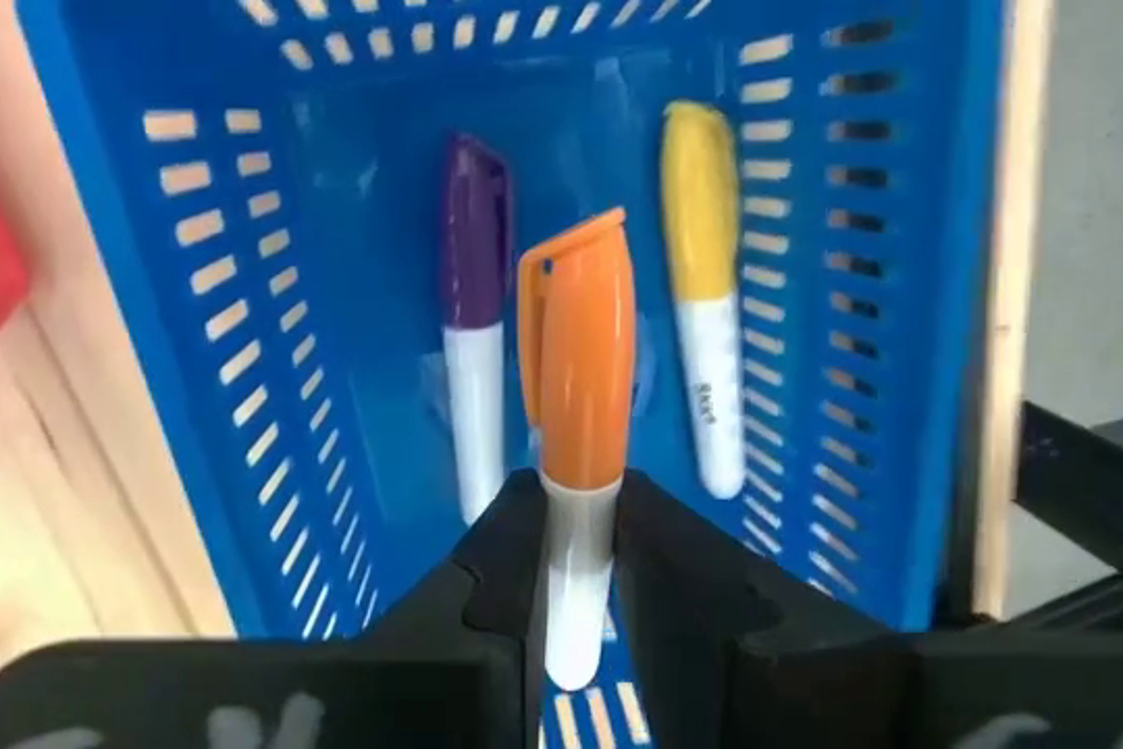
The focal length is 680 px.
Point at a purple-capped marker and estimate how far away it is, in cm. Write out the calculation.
Location: (477, 196)
Edges: (443, 328), (501, 330)
Size in pixels = sqrt((501 - 443)^2 + (330 - 328)^2) = 58 px
Actual size ≈ 1.2 cm
Distance = focal length * actual size / size in pixels = 680 * 1.2 / 58 = 14.1 cm
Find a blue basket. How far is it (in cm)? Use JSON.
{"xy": [258, 115], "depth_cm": 11.9}
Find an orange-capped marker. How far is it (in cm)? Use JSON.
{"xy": [575, 292], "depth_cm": 8.4}
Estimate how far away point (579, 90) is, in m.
0.13
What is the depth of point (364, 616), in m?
0.15
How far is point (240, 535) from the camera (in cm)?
9.9
